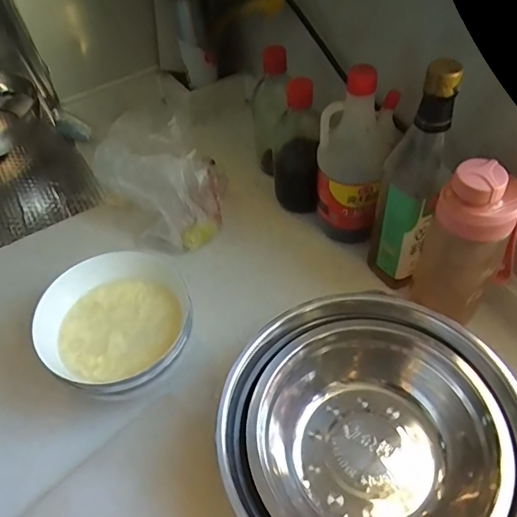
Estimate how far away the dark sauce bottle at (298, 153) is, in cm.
58.8
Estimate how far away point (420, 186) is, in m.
0.440
